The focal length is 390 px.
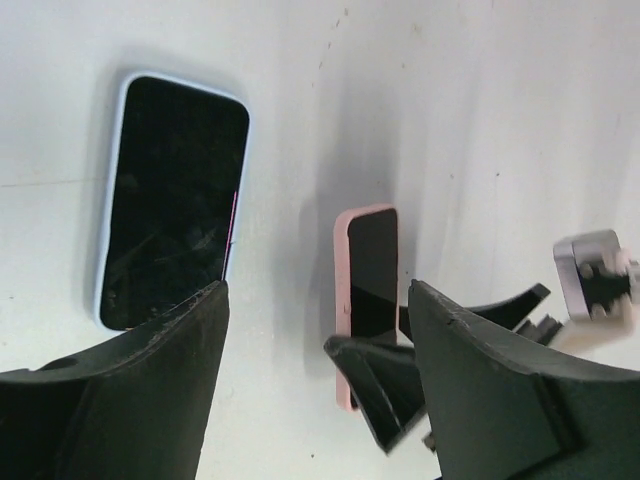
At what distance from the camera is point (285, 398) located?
0.30 metres

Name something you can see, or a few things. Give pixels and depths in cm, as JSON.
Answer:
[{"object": "phone case", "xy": [343, 300], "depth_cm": 27.0}]

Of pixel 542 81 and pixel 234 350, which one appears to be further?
pixel 542 81

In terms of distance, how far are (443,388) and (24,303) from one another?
0.22 m

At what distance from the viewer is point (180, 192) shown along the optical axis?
0.761ft

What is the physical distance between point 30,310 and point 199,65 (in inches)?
6.69

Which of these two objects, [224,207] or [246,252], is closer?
[224,207]

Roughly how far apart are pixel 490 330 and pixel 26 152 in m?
0.23

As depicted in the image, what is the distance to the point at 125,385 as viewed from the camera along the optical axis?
0.07 m

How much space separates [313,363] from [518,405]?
0.840 feet

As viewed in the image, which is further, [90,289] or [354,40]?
[354,40]

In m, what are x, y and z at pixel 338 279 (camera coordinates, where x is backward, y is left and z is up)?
(-0.271, -0.010, -0.025)

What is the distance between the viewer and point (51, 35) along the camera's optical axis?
0.20 meters

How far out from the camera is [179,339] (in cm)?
9.7

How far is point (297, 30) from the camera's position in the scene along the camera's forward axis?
256 mm

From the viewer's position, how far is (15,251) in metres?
0.21

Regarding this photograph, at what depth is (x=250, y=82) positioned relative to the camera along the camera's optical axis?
248 millimetres

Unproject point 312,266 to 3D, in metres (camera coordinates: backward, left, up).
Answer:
(-0.296, 0.008, -0.018)
